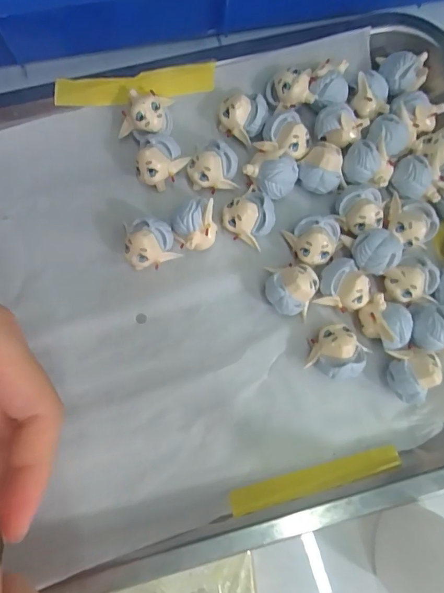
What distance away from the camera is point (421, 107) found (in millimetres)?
238

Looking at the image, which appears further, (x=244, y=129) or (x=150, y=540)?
(x=244, y=129)

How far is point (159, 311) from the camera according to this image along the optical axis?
0.232 metres

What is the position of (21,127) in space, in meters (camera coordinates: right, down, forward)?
(-0.116, -0.097, 0.240)

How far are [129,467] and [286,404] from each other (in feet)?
0.293

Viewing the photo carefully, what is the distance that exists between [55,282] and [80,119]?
0.097 m

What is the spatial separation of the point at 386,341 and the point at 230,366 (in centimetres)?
8.3

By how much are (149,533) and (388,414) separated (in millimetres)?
138

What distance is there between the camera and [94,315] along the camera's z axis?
0.750 ft

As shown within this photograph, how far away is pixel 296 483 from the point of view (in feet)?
0.696

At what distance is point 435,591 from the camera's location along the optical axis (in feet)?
0.530

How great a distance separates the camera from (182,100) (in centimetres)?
25.0

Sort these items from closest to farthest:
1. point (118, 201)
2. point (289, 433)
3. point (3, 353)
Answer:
1. point (3, 353)
2. point (289, 433)
3. point (118, 201)

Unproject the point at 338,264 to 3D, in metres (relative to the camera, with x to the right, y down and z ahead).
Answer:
(0.062, -0.017, 0.222)

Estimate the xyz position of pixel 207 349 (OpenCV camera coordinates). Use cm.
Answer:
(-0.8, 2.9, 23.0)

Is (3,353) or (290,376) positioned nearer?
(3,353)

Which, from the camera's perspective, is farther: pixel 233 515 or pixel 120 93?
pixel 120 93

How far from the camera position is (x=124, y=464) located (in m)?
0.219

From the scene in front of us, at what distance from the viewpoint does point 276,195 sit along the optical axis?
23.6 centimetres

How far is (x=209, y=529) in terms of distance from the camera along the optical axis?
7.87 inches

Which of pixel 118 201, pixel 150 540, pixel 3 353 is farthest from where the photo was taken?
pixel 118 201

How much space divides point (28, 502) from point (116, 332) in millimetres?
101

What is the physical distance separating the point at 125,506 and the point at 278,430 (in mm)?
88
